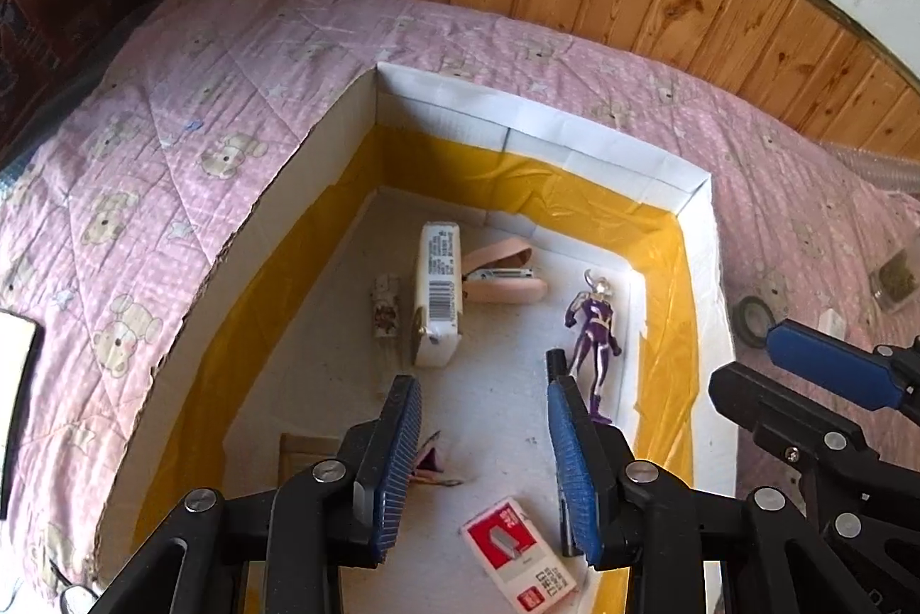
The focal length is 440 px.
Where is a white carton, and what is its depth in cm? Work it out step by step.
Position in the image: (439, 295)
Opposite edges: (437, 368), (440, 222)
Apparent size = √((440 - 437)² + (368 - 222)²) = 146 px
Physical size ≈ 8.7 cm
Distance = focal length · physical size / apparent size = 440 · 8.7 / 146 = 26.2 cm
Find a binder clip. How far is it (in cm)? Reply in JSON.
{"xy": [430, 462], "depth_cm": 24.0}
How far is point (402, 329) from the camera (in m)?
0.280
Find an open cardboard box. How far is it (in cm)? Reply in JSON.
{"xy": [537, 110], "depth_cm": 23.8}
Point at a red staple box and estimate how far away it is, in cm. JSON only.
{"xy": [522, 558], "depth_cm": 20.3}
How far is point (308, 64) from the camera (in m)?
0.416
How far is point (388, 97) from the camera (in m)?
0.255
